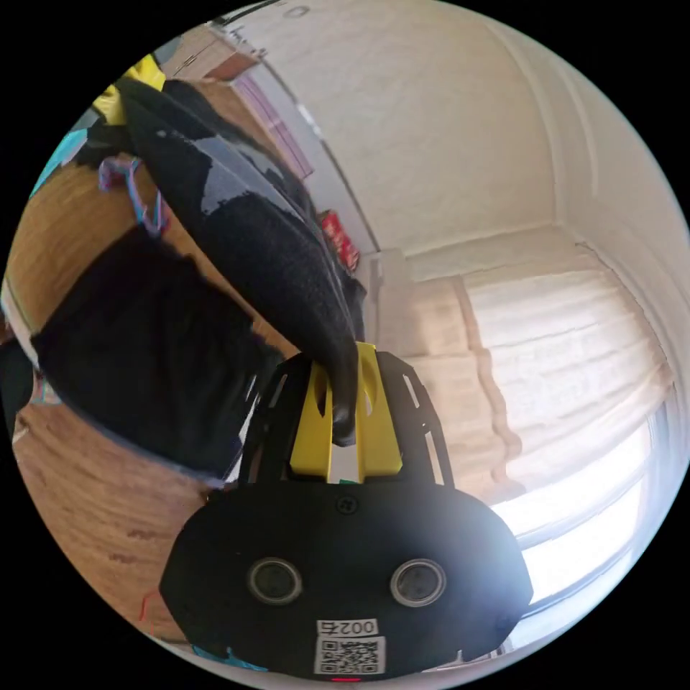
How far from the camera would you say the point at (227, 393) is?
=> 28.4 centimeters.
